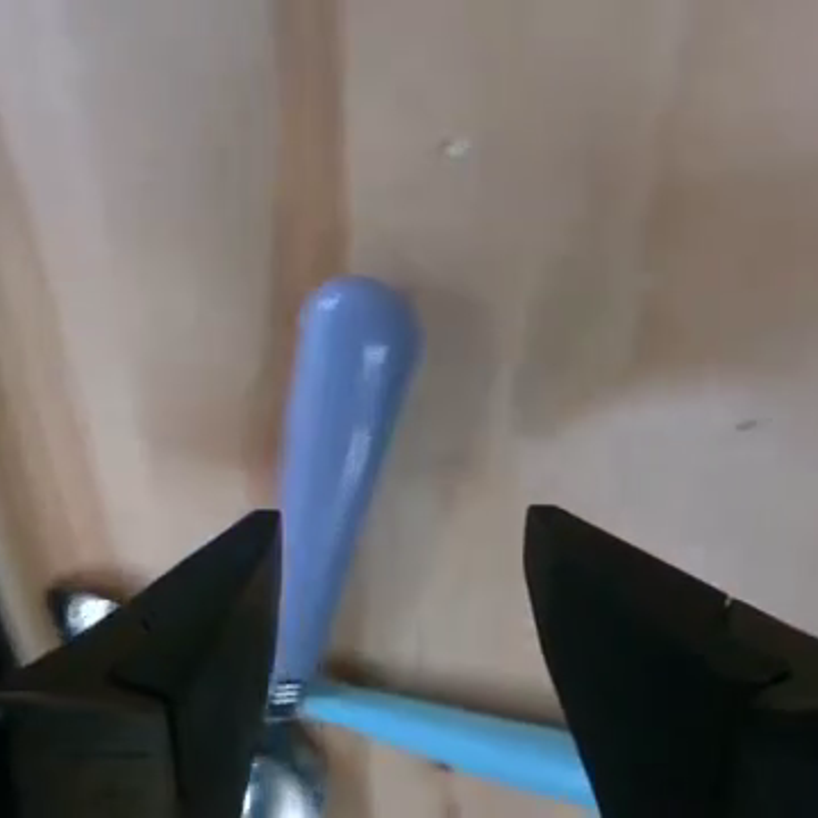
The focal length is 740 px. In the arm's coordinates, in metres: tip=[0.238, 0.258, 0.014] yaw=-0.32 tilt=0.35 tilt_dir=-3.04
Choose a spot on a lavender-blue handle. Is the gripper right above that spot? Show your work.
Lavender-blue handle: at (339, 444)
Spot straight below the gripper: (433, 495)
Offset right in the image ≈ -0.012 m
Offset up in the image ≈ 0.014 m
Image right, in the arm's axes = (cos(yaw), sin(yaw)) = (cos(-0.32), sin(-0.32)) = (0.949, -0.315)
Image up, in the arm's axes = (-sin(yaw), cos(yaw)) = (0.315, 0.949)
Move = offset right × image right + offset up × image up = -0.012 × (0.949, -0.315) + 0.014 × (0.315, 0.949) = (-0.007, 0.017) m
Goal = tip + move = (0.238, 0.258) + (-0.007, 0.017) = (0.231, 0.275) m
Length of the move = √((-0.007)² + 0.017²) = 0.018 m
Lined up (within 0.02 m)? 0.018 < 0.02, so yes
